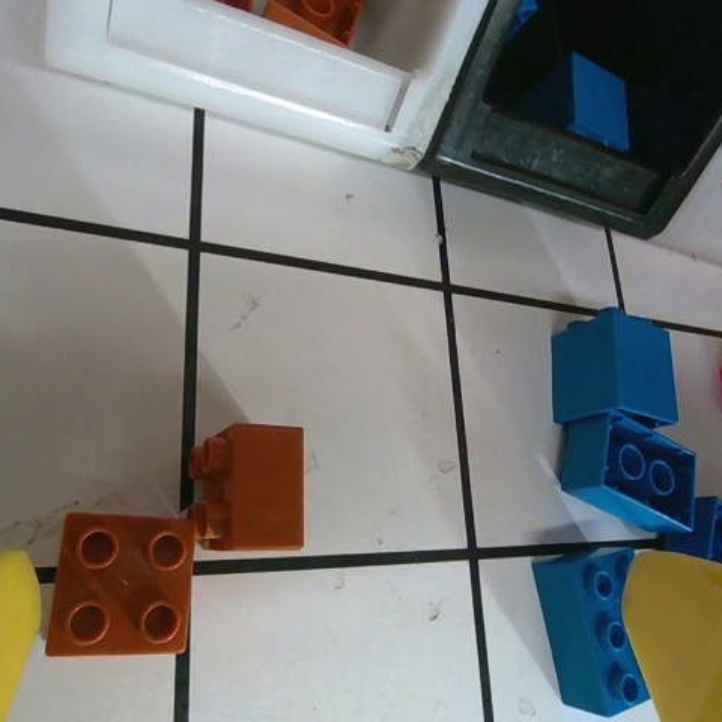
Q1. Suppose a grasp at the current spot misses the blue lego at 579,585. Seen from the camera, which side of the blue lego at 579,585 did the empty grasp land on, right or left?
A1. Left.

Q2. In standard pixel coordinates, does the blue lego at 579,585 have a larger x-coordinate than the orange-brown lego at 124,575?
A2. Yes.

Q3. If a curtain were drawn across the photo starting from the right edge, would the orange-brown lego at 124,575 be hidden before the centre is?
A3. No.

